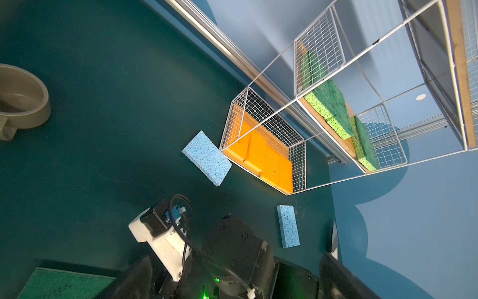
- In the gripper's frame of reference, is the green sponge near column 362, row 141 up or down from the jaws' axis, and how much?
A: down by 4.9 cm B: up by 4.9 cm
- A
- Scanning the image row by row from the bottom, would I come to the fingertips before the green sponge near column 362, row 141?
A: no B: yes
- B
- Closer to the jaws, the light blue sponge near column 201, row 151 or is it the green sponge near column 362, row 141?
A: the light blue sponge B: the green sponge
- A
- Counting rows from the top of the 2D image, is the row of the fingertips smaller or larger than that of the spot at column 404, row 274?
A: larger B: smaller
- B
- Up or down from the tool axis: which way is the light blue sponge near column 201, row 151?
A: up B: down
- B
